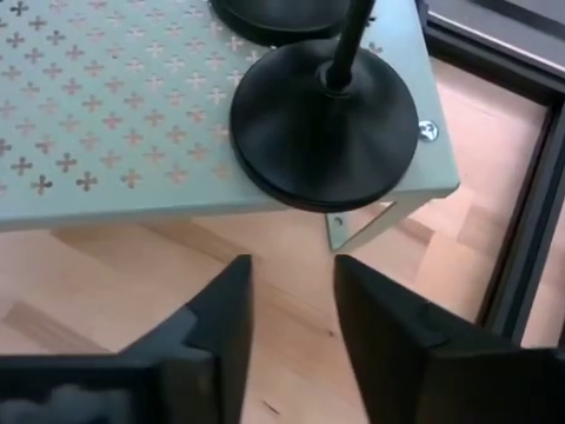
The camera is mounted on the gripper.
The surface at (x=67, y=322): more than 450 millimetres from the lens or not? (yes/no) No
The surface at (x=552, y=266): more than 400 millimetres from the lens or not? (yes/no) No
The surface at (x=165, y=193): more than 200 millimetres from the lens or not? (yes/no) No
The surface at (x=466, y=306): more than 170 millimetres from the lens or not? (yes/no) Yes
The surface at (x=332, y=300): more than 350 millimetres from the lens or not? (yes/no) No
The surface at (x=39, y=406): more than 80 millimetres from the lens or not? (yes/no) No
